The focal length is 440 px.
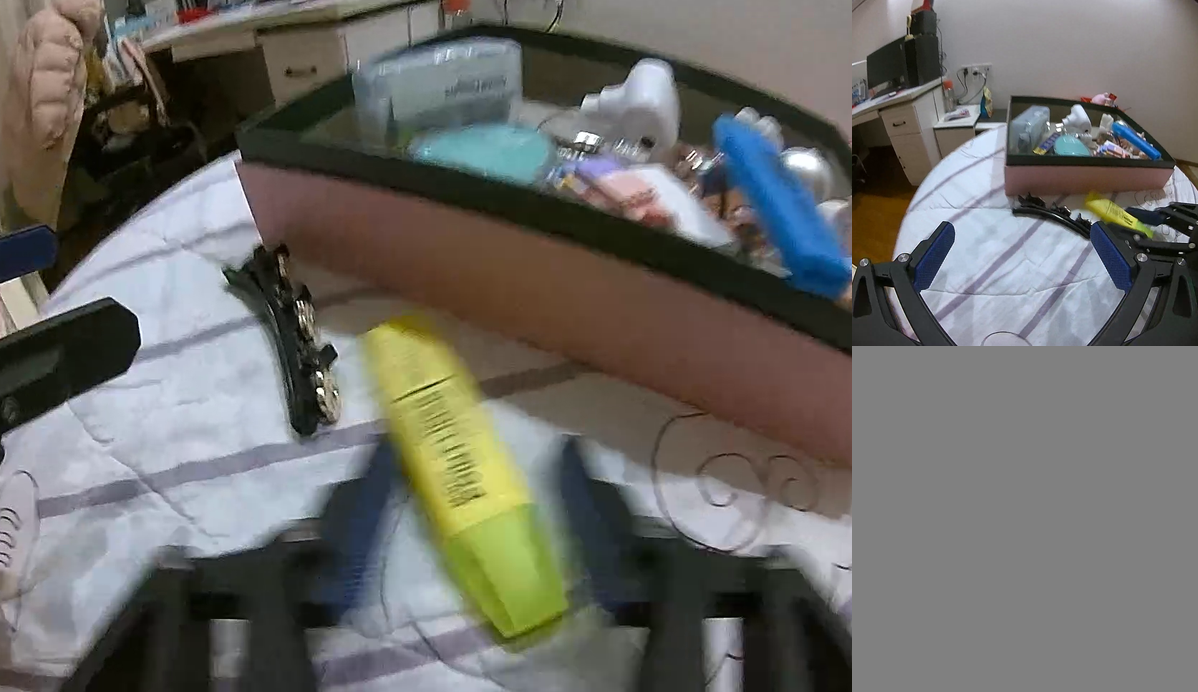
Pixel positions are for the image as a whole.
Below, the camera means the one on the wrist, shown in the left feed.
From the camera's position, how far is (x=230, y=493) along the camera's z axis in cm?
12.1

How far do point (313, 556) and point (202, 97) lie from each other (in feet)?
6.940

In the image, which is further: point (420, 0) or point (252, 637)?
point (420, 0)

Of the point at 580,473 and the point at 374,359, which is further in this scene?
the point at 374,359

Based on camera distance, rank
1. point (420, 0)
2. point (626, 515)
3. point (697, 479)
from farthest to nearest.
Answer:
1. point (420, 0)
2. point (697, 479)
3. point (626, 515)

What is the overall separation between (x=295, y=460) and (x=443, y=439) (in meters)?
0.047

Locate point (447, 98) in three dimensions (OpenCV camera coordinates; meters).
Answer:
(0.008, -0.123, 0.195)

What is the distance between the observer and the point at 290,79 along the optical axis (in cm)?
95.5

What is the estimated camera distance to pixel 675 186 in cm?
13.5

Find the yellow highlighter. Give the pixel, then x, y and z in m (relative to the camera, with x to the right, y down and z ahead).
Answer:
[465, 470], at (0.009, 0.031, 0.108)

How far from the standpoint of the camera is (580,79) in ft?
0.855

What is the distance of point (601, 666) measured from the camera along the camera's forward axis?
83 millimetres

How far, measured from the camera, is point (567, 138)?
8.19 inches

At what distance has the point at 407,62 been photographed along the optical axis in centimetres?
18.2

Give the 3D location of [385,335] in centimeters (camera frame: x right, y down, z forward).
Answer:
(-1.3, -0.3, 14.1)

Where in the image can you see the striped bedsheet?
[181,419]

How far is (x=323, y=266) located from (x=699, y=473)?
0.161 metres

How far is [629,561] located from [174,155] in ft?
6.276

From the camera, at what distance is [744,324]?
9.5 cm

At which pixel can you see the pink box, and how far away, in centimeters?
(554, 319), 13.5 centimeters
